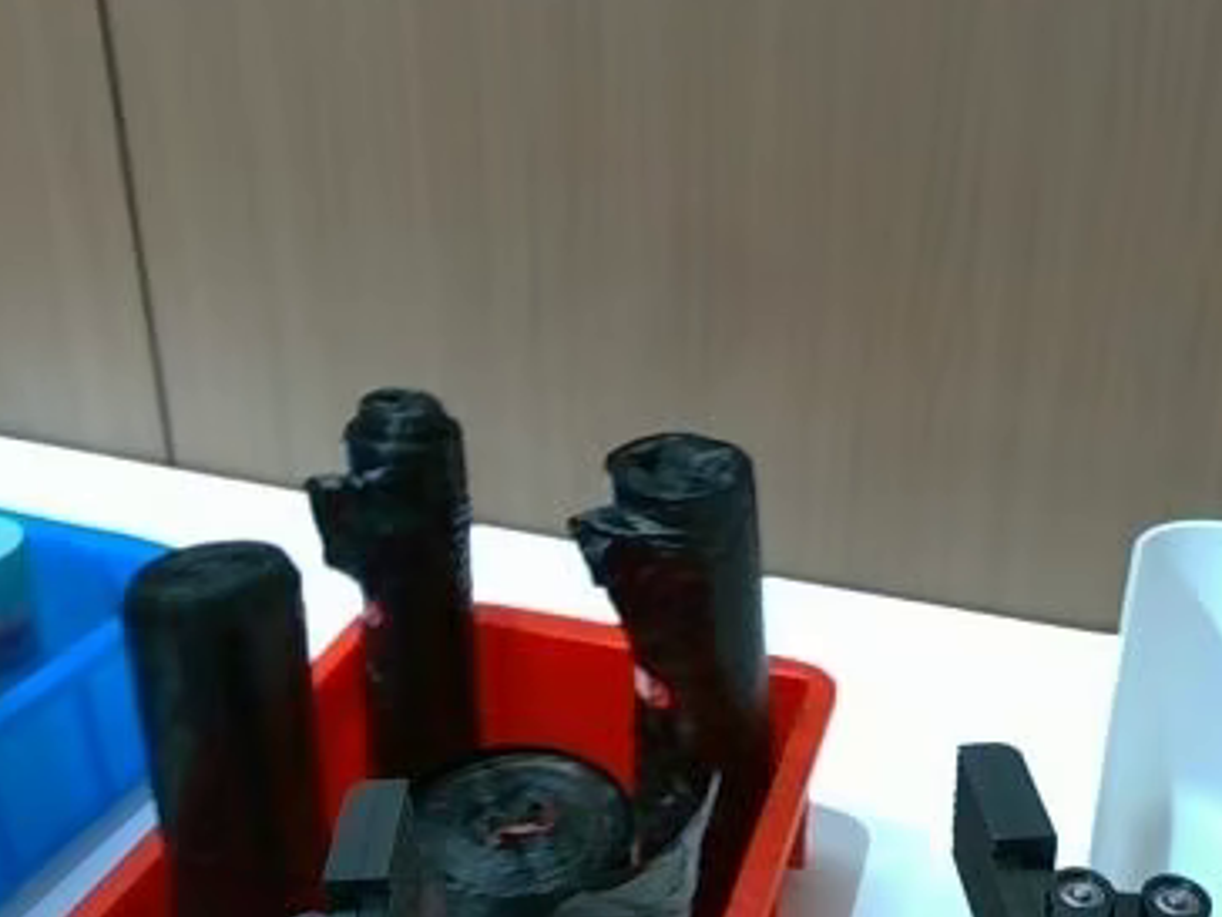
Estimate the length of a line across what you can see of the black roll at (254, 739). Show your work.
Actual size ≈ 4.0 cm
Edges: (149, 751), (313, 733)
Apparent size = √((313 - 149)² + (751 - 733)²) = 165 px
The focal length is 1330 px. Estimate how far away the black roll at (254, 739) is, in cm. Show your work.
Depth = focal length · actual size / apparent size = 1330 · 4.0 / 165 = 32.2 cm
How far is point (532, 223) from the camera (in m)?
0.635
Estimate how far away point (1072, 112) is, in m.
0.537
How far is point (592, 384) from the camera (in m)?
0.657
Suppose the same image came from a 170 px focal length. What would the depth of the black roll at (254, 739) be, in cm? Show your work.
Depth = focal length · actual size / apparent size = 170 · 4.0 / 165 = 4.1 cm
